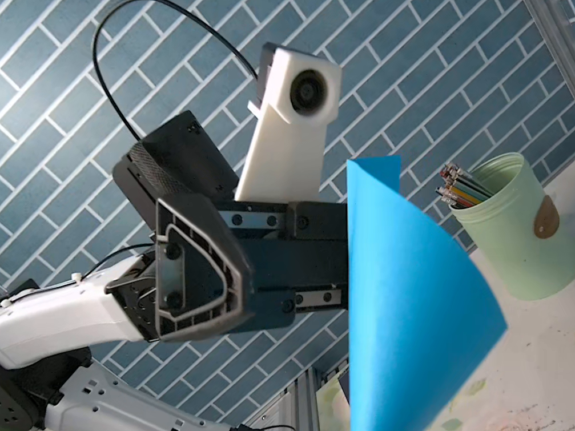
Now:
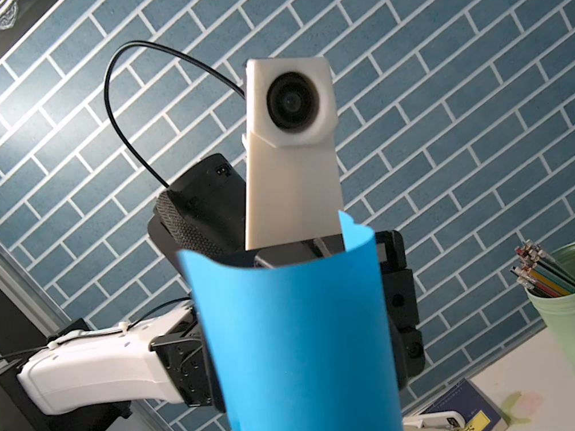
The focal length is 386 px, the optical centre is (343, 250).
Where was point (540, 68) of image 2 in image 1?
[454, 5]
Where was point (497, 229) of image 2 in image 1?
[429, 164]
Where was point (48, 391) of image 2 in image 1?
[7, 346]
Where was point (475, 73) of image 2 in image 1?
[395, 14]
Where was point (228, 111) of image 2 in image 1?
[154, 66]
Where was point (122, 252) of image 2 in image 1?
[61, 222]
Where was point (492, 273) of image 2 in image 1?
[428, 205]
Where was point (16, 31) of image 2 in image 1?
out of view
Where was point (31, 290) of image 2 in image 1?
out of view
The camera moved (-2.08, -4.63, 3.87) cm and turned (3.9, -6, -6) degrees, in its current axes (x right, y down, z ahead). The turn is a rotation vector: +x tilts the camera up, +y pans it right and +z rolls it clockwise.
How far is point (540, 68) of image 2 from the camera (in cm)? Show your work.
Same point in image 1: (454, 5)
Lens distortion: small, but non-square pixels can throw off triangulation
Depth by eye: about 61.0 cm
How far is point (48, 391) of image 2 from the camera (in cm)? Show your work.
Same point in image 1: (7, 346)
Lens distortion: small, but non-square pixels can throw off triangulation
Depth by eye: about 34.0 cm
